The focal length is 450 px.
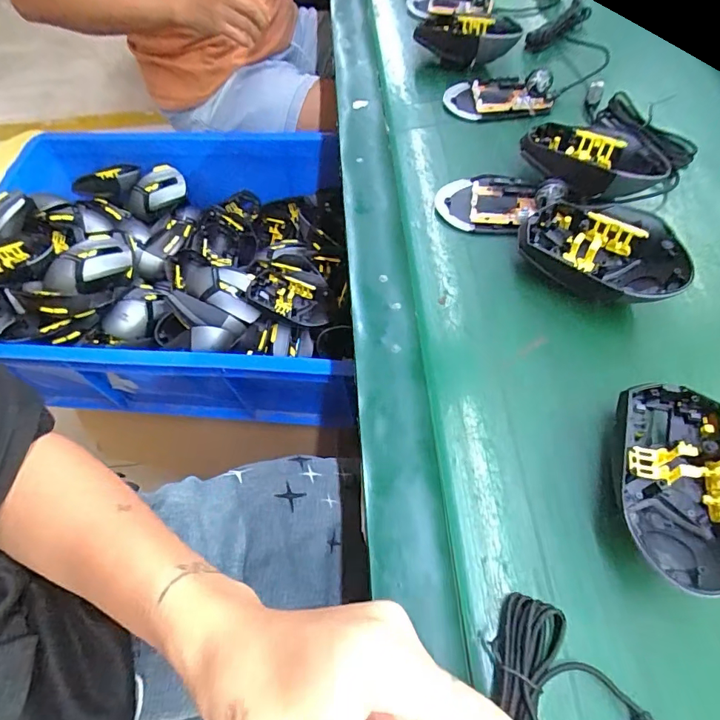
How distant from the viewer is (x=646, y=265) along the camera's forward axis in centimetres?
34.1

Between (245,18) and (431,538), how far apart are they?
722mm

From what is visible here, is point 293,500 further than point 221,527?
Yes

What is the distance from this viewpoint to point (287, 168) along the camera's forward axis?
783 mm

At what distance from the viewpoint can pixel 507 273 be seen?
1.209 feet

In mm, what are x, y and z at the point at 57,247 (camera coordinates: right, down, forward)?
(-440, -163, 661)

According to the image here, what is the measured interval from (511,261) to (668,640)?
0.884ft

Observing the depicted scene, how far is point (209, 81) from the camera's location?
2.564 ft

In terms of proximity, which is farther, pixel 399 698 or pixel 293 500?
pixel 293 500

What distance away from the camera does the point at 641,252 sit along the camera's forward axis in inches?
13.43

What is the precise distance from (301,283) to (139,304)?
23.8cm

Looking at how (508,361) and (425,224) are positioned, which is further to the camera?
(425,224)

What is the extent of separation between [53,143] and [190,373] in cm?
55.4

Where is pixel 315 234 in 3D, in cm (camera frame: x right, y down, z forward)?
(-6.7, -18.9, 68.4)

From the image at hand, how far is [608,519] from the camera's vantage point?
0.280 meters

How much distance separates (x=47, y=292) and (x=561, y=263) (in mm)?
618

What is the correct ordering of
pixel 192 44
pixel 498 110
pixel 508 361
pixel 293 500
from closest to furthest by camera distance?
pixel 508 361 → pixel 293 500 → pixel 498 110 → pixel 192 44

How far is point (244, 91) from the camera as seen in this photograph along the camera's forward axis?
809 mm

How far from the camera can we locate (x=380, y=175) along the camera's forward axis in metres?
0.445

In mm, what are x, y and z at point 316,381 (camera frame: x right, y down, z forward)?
(-53, 27, 556)

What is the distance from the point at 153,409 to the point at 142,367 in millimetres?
162

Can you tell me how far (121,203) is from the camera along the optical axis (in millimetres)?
795

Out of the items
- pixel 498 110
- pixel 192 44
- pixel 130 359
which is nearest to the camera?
pixel 498 110
